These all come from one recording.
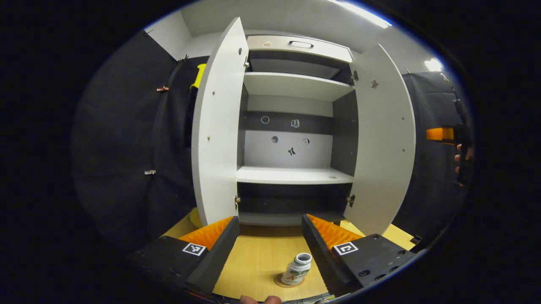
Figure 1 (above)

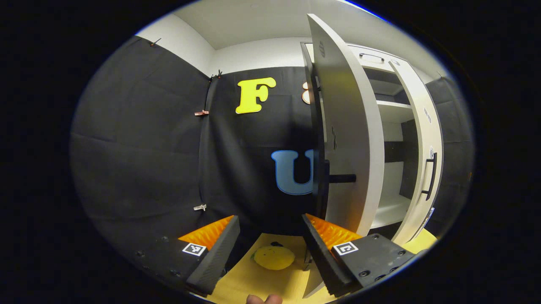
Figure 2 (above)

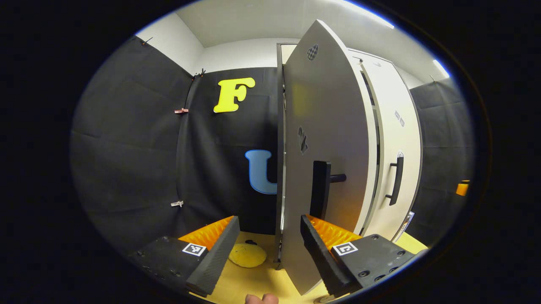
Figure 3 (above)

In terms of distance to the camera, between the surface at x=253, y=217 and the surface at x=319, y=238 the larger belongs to the surface at x=253, y=217.
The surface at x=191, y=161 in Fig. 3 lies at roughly 812 millimeters from the camera.
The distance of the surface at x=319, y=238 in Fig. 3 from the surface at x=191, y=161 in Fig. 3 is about 927 millimeters.
